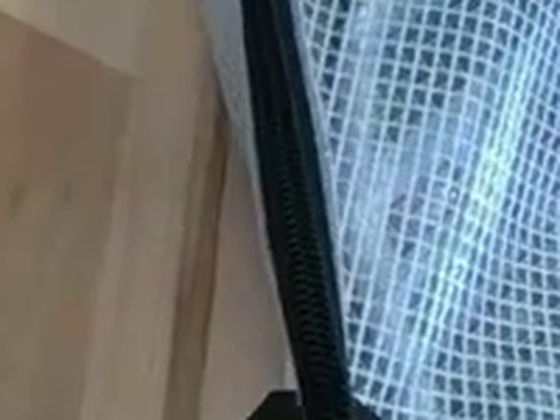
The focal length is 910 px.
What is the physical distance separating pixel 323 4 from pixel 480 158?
0.116 ft

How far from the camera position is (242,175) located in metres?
0.178

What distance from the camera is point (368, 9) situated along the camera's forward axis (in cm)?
15.1

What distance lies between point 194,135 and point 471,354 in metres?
0.065

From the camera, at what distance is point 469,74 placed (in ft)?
0.500

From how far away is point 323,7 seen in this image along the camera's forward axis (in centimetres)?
14.9

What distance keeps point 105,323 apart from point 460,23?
0.251ft

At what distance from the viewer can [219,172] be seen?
0.174m

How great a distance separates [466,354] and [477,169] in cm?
3.0

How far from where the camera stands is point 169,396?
0.155m

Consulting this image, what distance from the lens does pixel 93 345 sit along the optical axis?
0.146 meters

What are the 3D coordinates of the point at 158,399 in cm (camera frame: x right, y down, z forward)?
(-2.1, 3.2, 15.3)

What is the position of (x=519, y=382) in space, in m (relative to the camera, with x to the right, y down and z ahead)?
(0.038, 0.027, 0.144)

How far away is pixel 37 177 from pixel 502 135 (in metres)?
0.076

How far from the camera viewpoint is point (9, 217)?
0.139 m

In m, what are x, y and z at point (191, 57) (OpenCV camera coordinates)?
(-0.017, -0.029, 0.174)

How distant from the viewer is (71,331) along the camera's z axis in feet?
0.469
